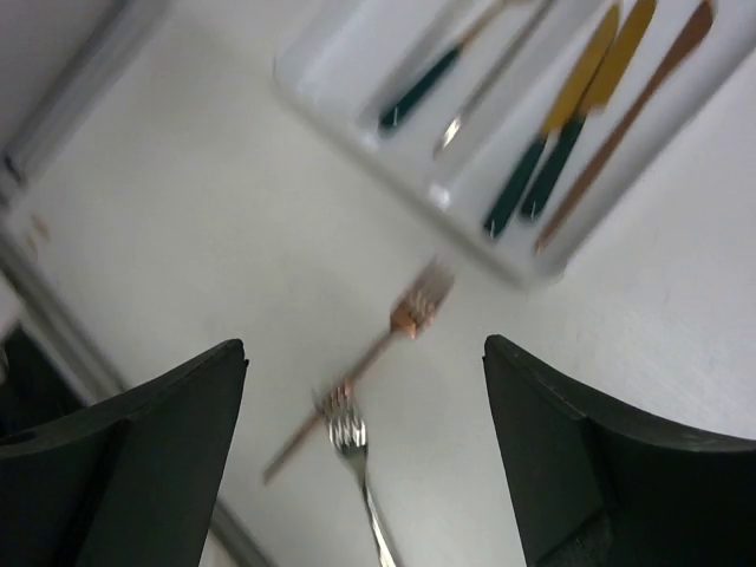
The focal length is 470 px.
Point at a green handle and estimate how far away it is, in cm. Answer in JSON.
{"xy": [392, 117], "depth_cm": 35.3}
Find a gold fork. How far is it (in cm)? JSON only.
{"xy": [416, 310], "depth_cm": 34.1}
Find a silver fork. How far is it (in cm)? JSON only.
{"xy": [347, 431], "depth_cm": 34.5}
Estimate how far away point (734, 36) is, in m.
0.307
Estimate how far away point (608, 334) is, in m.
0.309
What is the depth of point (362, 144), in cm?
36.3
